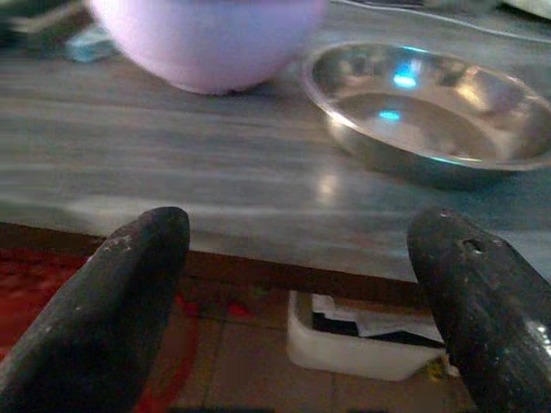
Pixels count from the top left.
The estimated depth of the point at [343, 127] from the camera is 167 mm.
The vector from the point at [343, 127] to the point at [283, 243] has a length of 64 mm.
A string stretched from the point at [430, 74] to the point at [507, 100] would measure 50 mm.
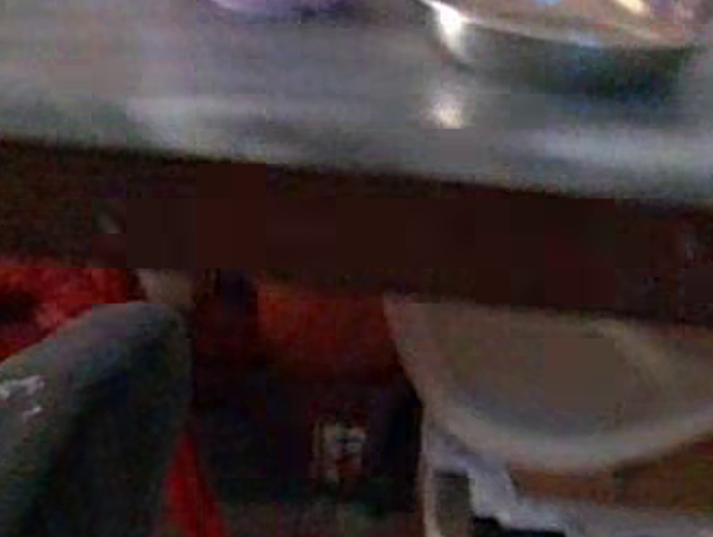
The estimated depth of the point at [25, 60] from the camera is 340 mm.
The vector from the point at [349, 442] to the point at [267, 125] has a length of 744 mm.
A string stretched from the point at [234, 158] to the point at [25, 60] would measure 91 mm.
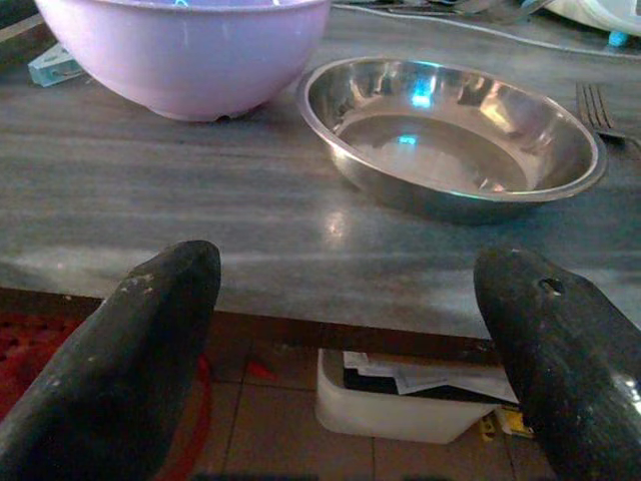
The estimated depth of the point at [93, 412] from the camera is 56 mm.
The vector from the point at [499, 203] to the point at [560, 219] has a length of 61 mm.
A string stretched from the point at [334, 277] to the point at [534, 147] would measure 142 mm.
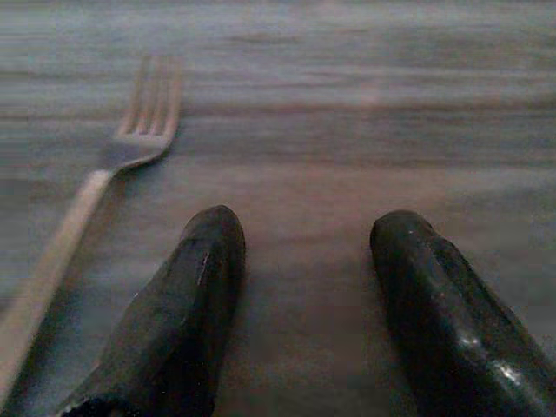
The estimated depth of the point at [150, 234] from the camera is 109 mm.
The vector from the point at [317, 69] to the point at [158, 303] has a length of 145 mm.
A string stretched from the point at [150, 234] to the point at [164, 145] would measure 41 mm.
